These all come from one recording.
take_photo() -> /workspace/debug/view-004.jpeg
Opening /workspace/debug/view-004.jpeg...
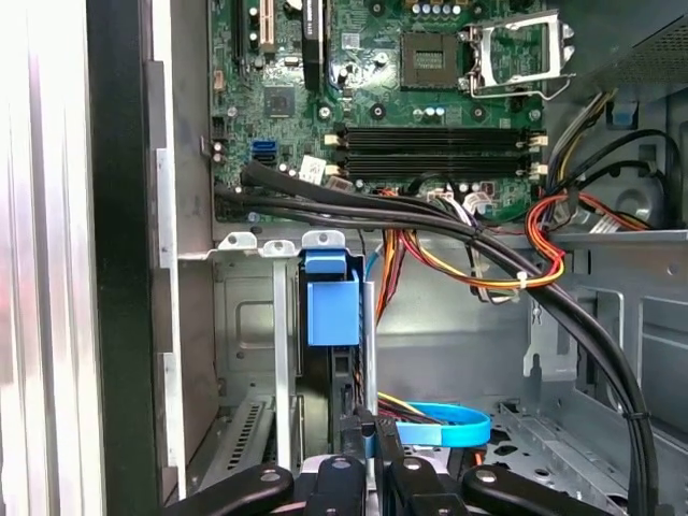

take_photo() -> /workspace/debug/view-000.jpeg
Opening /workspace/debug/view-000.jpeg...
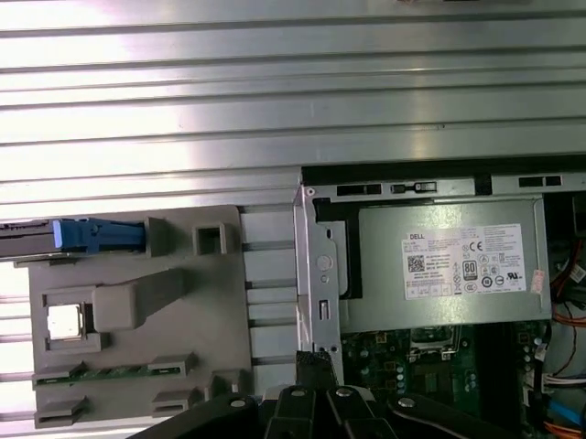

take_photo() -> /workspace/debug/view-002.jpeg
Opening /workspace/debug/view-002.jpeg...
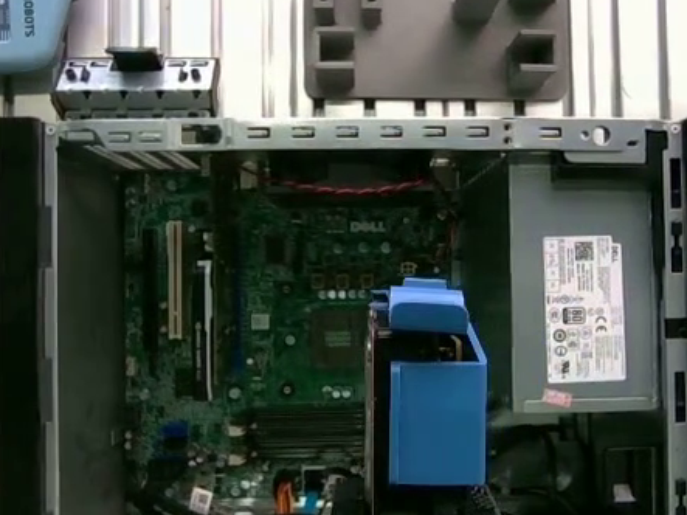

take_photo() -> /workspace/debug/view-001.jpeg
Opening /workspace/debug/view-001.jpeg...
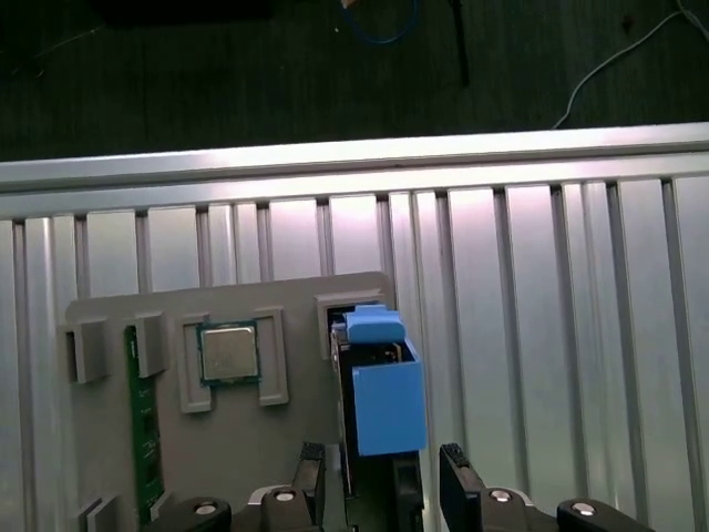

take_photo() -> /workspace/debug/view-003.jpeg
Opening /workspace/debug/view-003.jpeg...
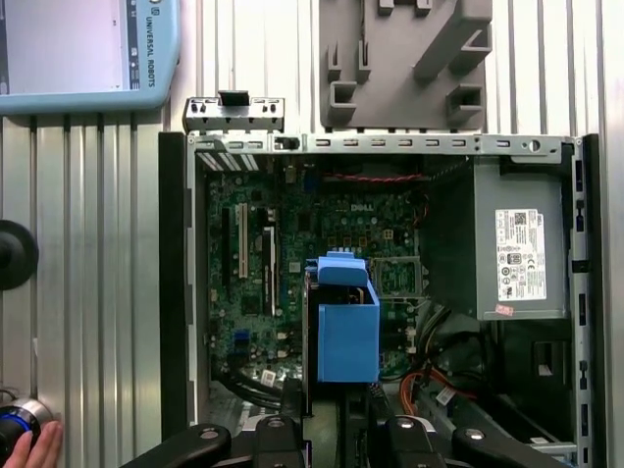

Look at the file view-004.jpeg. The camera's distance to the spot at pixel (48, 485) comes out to 32.8 cm.
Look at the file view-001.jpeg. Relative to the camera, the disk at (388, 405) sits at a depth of 12.9 cm.
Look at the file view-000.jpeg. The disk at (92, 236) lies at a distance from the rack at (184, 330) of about 16.2 cm.
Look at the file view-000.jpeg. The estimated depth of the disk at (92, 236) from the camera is 24.3 cm.
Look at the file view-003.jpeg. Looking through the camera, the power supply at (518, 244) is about 32.8 cm away.
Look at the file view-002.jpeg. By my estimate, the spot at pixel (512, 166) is 32.1 cm from the camera.
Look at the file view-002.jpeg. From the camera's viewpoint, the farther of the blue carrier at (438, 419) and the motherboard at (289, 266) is the motherboard.
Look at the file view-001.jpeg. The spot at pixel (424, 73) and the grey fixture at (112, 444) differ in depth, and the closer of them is the grey fixture at (112, 444).
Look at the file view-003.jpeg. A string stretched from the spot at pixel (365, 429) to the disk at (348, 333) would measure 3.5 cm.
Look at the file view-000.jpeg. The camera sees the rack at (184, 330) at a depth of 36.8 cm.
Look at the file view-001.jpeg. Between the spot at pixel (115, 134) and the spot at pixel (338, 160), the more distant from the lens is the spot at pixel (115, 134).
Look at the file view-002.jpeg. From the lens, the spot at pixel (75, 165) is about 36.5 cm away.
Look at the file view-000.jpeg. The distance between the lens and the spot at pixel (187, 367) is 35.1 cm.
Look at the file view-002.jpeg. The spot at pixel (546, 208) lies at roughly 32.0 cm from the camera.
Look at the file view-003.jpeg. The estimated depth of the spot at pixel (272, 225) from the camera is 39.5 cm.
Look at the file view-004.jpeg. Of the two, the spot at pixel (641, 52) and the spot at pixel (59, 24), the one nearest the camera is the spot at pixel (641, 52).
